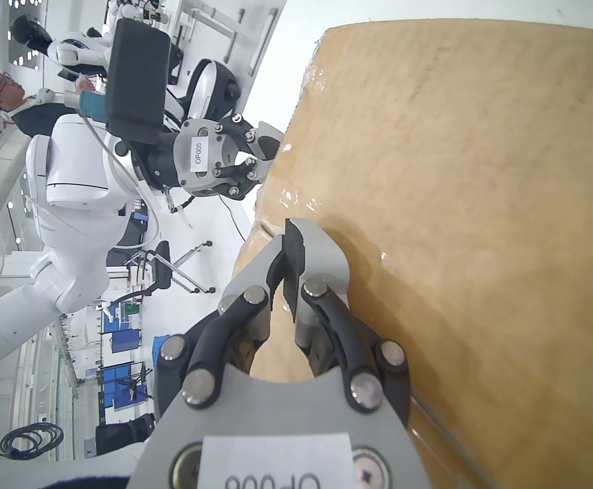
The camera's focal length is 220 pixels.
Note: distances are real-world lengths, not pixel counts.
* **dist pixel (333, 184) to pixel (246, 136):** 5.6 inches.
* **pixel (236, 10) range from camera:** 78.4 inches.
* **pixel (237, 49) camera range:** 76.3 inches.
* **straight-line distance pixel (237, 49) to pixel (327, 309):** 101.4 inches.
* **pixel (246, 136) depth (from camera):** 8.7 inches.
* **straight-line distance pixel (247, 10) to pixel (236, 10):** 9.2 inches.
